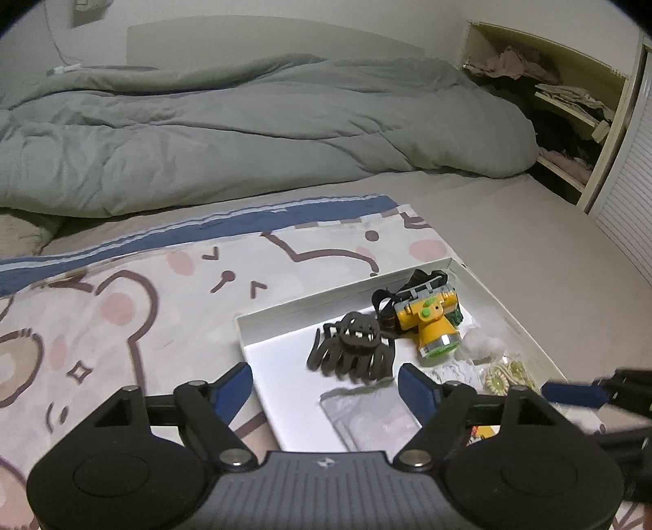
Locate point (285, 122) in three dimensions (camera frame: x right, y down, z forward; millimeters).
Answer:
(-81, -363, 556)

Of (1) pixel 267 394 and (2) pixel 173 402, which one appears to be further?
(1) pixel 267 394

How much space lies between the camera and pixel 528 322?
0.426 meters

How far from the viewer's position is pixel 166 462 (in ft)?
0.175

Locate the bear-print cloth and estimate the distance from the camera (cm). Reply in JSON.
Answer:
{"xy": [122, 309], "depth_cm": 31.2}

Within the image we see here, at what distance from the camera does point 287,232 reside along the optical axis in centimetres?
44.0

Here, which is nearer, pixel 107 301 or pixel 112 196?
pixel 107 301

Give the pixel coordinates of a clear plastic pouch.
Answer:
(366, 412)

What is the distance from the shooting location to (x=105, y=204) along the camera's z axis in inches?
16.90

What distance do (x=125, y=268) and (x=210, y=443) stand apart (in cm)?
36.7

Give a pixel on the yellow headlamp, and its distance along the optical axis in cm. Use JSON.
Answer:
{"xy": [428, 326], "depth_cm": 32.2}

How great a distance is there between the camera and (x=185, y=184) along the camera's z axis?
0.485 meters

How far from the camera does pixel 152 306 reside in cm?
32.6

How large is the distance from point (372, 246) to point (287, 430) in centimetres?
32.1

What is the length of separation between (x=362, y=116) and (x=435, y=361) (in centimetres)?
57.1

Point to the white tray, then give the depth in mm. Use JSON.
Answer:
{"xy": [261, 321], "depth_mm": 314}

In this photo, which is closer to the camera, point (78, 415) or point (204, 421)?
point (204, 421)

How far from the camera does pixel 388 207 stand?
1.855ft

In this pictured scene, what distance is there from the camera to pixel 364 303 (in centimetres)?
37.8

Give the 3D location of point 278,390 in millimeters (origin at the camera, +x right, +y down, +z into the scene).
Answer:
(-47, 94, 295)

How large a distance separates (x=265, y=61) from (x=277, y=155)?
0.447 metres
